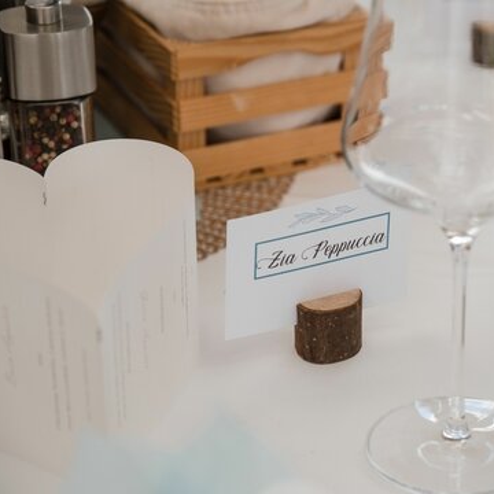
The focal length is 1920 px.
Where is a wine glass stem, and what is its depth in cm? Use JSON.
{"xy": [459, 335], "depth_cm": 84.2}
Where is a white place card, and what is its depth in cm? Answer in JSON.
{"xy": [312, 258], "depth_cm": 92.2}
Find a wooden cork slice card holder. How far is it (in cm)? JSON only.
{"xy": [328, 327], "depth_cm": 91.9}
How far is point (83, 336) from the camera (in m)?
0.797
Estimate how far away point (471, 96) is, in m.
0.793
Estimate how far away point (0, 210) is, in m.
0.847
